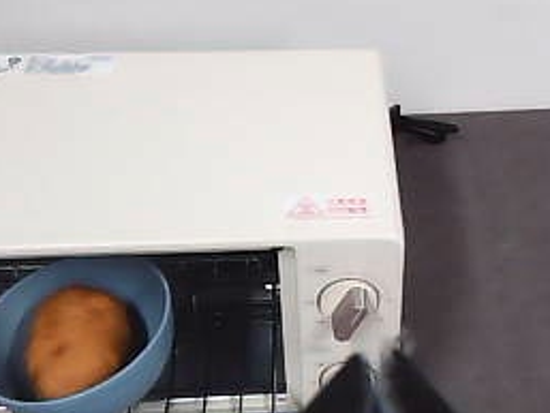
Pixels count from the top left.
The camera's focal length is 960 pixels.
**Is the orange-brown potato small enough across to fit a 20 mm opening?**
nope

**Give me the depth of the orange-brown potato. Give it in mm. A rough figure will do. Digits only.**
558

**how wide the knob at <345, 300> is? Give it in mm. A rough figure will do. Digits only.**
31

